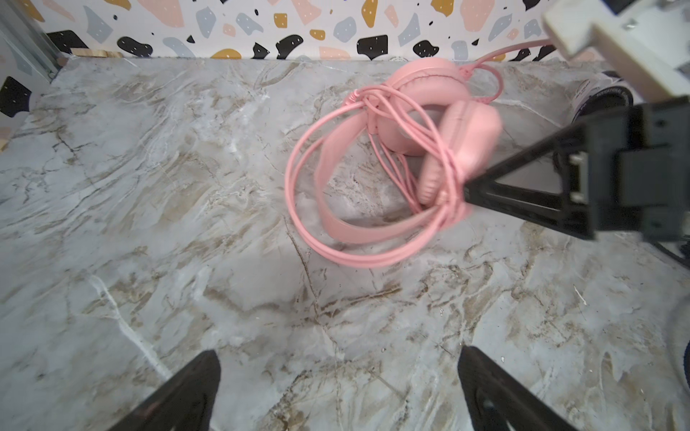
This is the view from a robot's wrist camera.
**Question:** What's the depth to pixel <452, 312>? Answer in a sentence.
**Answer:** The z-distance from the camera to pixel <452, 312> is 22.4 cm.

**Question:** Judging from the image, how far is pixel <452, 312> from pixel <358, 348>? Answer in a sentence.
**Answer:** The actual distance between pixel <452, 312> and pixel <358, 348> is close to 9.3 cm.

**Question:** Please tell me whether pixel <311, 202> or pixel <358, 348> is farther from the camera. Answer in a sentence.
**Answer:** Of pixel <311, 202> and pixel <358, 348>, the one with the larger depth is pixel <311, 202>.

